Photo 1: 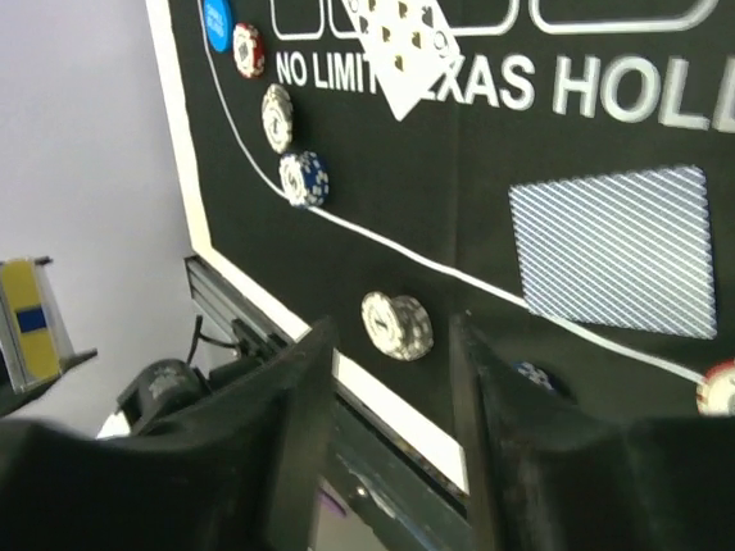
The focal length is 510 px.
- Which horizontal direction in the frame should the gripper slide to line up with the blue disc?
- Left.
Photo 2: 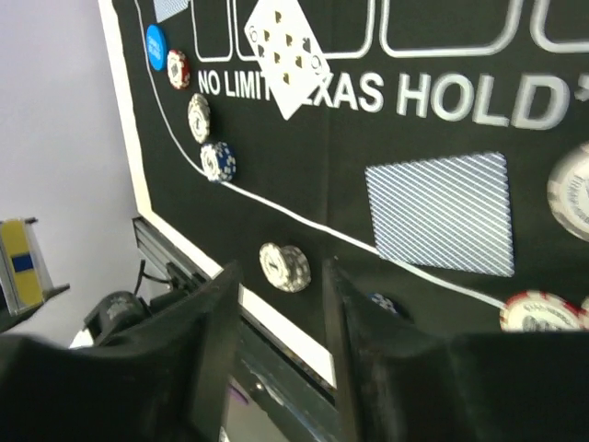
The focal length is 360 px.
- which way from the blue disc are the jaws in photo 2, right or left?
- Right.
